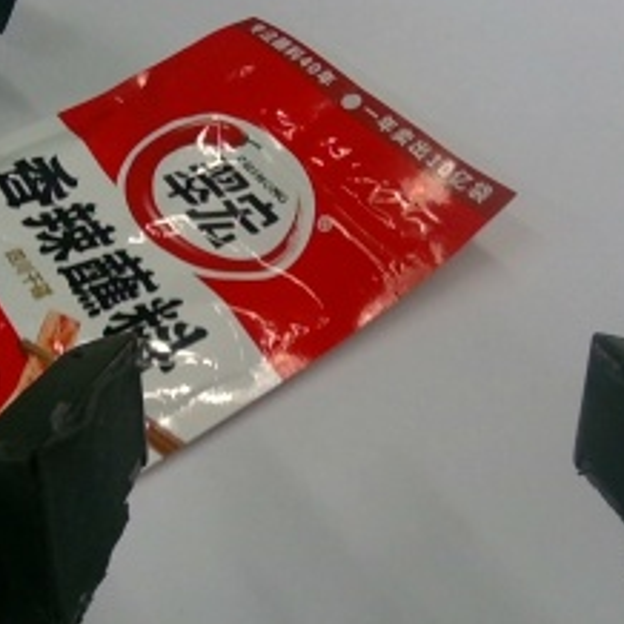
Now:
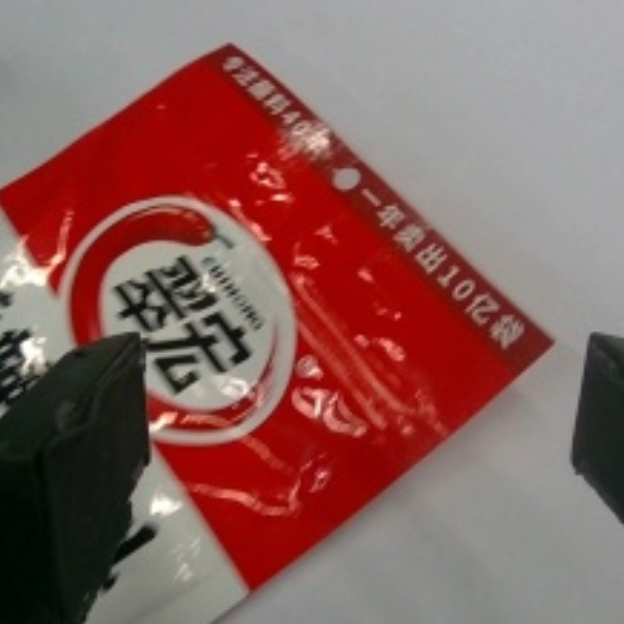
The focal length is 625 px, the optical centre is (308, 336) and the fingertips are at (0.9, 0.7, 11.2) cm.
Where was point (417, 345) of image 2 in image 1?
[410, 208]
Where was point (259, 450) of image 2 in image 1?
[284, 285]
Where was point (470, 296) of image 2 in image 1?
[451, 172]
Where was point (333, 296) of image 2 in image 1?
[343, 179]
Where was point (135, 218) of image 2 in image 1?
[181, 129]
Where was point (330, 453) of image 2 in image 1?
[342, 286]
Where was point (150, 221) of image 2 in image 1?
[193, 131]
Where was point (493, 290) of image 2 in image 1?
[469, 167]
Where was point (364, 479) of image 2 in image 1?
[370, 302]
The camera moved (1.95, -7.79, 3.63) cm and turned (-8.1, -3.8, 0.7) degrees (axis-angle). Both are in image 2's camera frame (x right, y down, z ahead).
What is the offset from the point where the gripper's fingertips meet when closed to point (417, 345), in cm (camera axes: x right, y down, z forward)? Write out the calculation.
In image 1: (410, 208)
Lens distortion: small
Without the rotation = (410, 208) rotated by (8.1, 3.8, -0.7) degrees = (456, 108)
Disparity in y = 108 - 345 = -237 px
Pixels from centre = 108 - 336 = -228 px
Depth = (focal length × move down - pixels from centre × move ahead) / disparity = (625 × (-7.79) - (-228) × 3.63) / (-237) = (-4868.75 - (-827.64)) / (-237) = -4041.11 / (-237) = 17.1 cm
Right of the camera = (x - centre x) × depth / focal length = (417 - 308) × 17.1 / 625 = 3.0 cm
Down from the camera = (y - centre y) × depth / focal length = (345 - 336) × 17.1 / 625 = 0.2 cm
Offset = (right, down, depth) - fingertips = (3.0, 0.2, 17.1) - (0.9, 0.7, 11.2) = (2.1, -0.5, 5.9) cm
Between the fingers? no
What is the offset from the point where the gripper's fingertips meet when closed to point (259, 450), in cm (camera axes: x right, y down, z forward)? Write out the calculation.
In image 1: (284, 285)
Lens distortion: small
Without the rotation = (284, 285) rotated by (8.1, 3.8, -0.7) degrees = (324, 194)
Disparity in y = 194 - 450 = -256 px
Pixels from centre = 194 - 336 = -142 px
Depth = (focal length × move down - pixels from centre × move ahead) / disparity = (625 × (-7.79) - (-142) × 3.63) / (-256) = (-4868.75 - (-515.46)) / (-256) = -4353.29 / (-256) = 17.0 cm
Right of the camera = (x - centre x) × depth / focal length = (259 - 308) × 17.0 / 625 = -1.3 cm
Down from the camera = (y - centre y) × depth / focal length = (450 - 336) × 17.0 / 625 = 3.1 cm
Offset = (right, down, depth) - fingertips = (-1.3, 3.1, 17.0) - (0.9, 0.7, 11.2) = (-2.2, 2.4, 5.8) cm
Between the fingers? no
